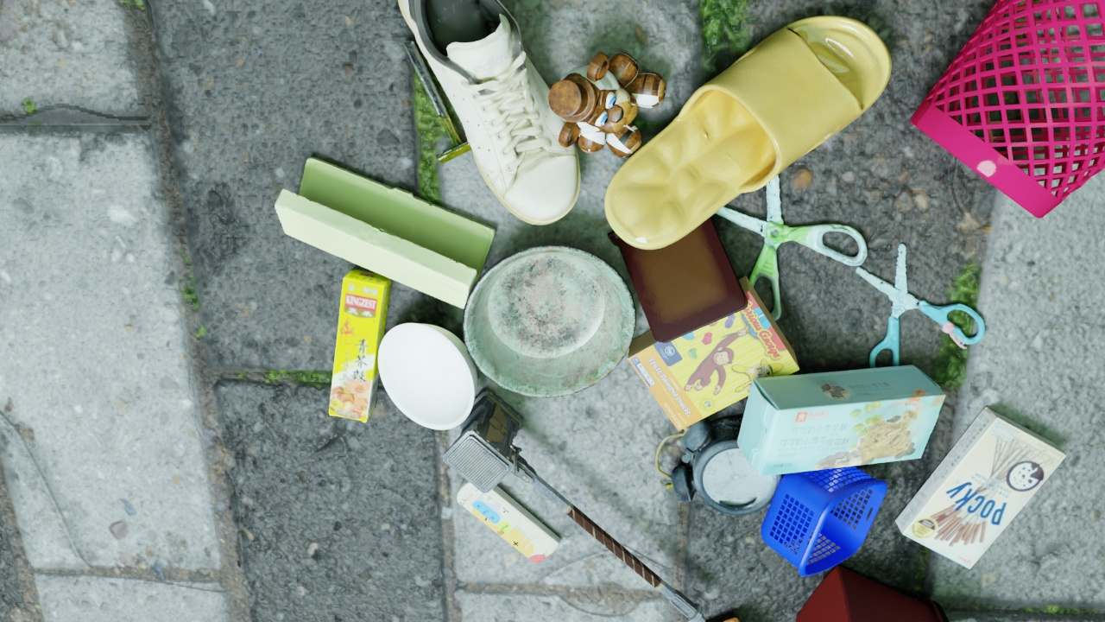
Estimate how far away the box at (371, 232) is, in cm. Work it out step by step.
Edges: (282, 189), (479, 273)
True size ≈ 19.7 cm
Size in pixels = √((479 - 282)² + (273 - 189)²) = 214 px
Focal length ≈ 790 px
Depth = focal length · true size / size in pixels = 790 · 19.7 / 214 = 72.7 cm
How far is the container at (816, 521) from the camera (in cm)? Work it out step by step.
Edges: (853, 467), (802, 576)
True size ≈ 11.5 cm
Size in pixels = √((853 - 802)² + (576 - 467)²) = 120 px
Depth = focal length · true size / size in pixels = 790 · 11.5 / 120 = 75.7 cm
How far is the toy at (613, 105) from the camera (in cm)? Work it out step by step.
Edges: (548, 96), (664, 96)
True size ≈ 9.5 cm
Size in pixels = 664 - 548 = 116 px
Depth = focal length · true size / size in pixels = 790 · 9.5 / 116 = 64.7 cm
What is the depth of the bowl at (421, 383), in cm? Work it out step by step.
Edges: (427, 324), (427, 428)
True size ≈ 10.0 cm
Size in pixels = 428 - 324 = 104 px
Depth = focal length · true size / size in pixels = 790 · 10.0 / 104 = 76.0 cm
